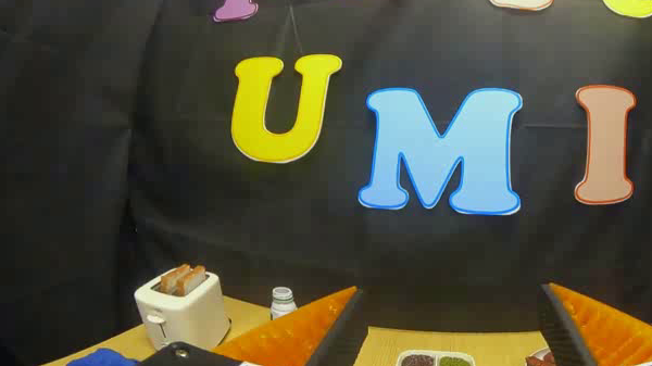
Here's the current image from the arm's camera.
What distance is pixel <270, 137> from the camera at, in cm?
85 cm
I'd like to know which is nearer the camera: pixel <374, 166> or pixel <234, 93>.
pixel <374, 166>
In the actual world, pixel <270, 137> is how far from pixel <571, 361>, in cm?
82 cm
